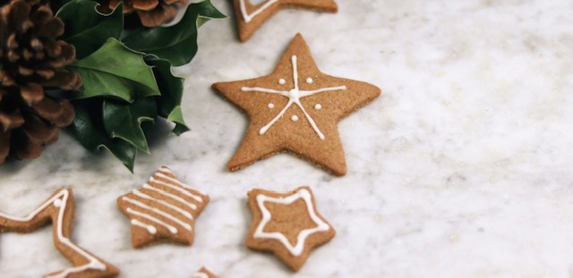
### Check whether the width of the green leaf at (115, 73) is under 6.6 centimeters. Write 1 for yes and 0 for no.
1

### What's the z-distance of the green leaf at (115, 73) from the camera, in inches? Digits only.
25.6

